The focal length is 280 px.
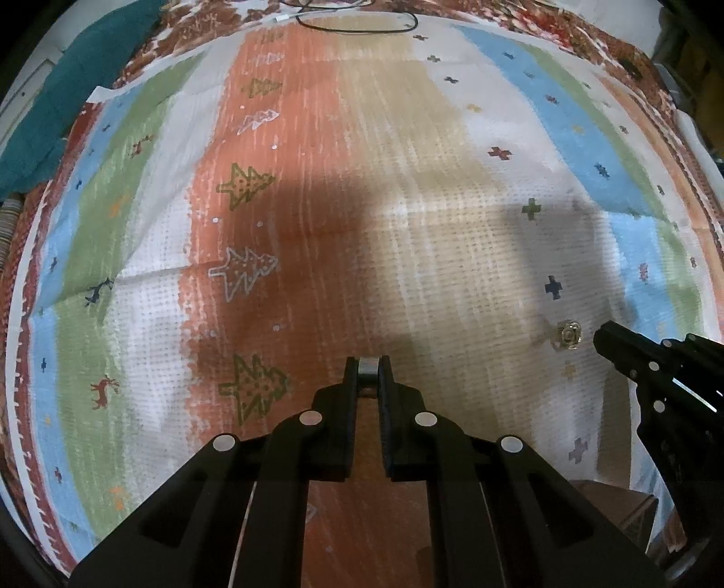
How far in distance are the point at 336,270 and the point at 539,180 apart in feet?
0.562

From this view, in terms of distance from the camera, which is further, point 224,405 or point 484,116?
point 484,116

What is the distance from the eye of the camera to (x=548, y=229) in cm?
16.3

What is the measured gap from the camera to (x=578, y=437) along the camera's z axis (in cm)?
13.0

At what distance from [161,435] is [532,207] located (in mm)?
290

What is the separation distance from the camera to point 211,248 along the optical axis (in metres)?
0.154

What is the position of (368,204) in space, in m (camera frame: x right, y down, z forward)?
(0.001, -0.058, 0.165)

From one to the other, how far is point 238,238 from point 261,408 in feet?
0.333

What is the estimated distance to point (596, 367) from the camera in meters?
0.141

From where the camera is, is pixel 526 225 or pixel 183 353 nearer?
pixel 183 353

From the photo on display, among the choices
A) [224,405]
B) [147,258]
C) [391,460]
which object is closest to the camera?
[391,460]

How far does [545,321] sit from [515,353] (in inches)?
1.24

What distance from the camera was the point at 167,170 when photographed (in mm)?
173

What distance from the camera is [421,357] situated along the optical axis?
5.67 inches

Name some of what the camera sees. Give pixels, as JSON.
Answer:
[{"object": "plain ring", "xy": [368, 367]}]

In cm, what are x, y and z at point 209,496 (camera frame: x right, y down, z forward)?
(-3.4, 4.3, 4.2)

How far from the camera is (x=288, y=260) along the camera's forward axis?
155mm

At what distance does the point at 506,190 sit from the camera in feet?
0.556
